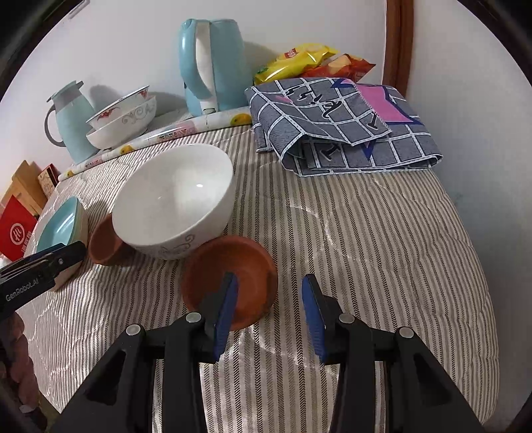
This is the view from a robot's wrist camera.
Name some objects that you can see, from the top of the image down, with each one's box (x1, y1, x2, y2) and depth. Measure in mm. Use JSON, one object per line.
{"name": "yellow snack bag", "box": [254, 43, 338, 85], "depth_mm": 300}
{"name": "red snack bag", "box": [299, 54, 375, 83], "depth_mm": 249}
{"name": "folded gray cloth", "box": [246, 78, 442, 176], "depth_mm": 223}
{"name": "small white bowl", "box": [86, 96, 157, 149], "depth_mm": 306}
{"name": "large white bowl", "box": [112, 144, 236, 259], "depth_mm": 204}
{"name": "brown clay bowl", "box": [88, 213, 134, 266], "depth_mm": 185}
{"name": "brown clay bowl", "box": [181, 236, 278, 330], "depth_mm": 151}

